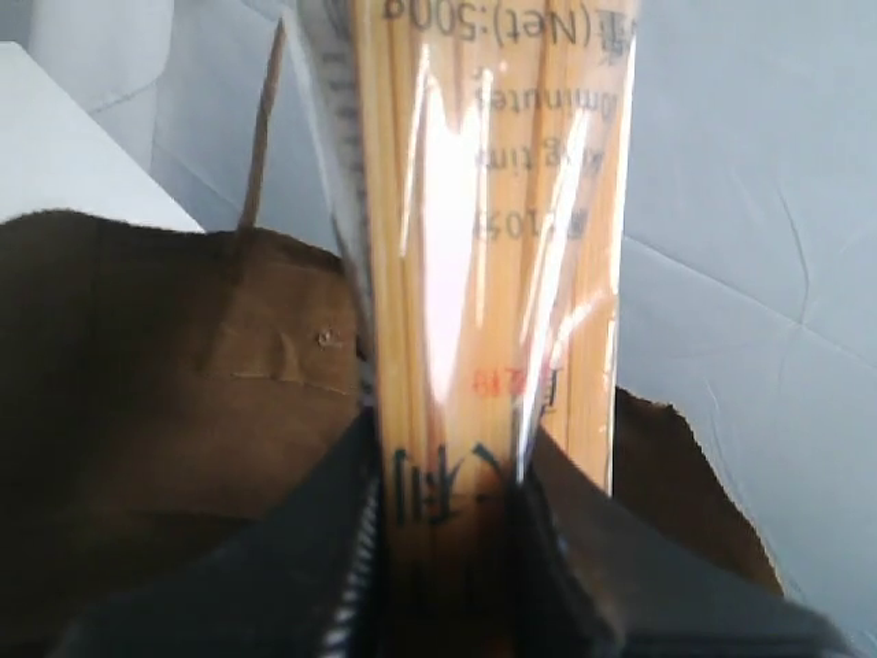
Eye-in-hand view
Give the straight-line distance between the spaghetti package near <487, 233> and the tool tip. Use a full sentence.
The distance from the fingertips to the spaghetti package near <487, 233> is 2.0 inches.
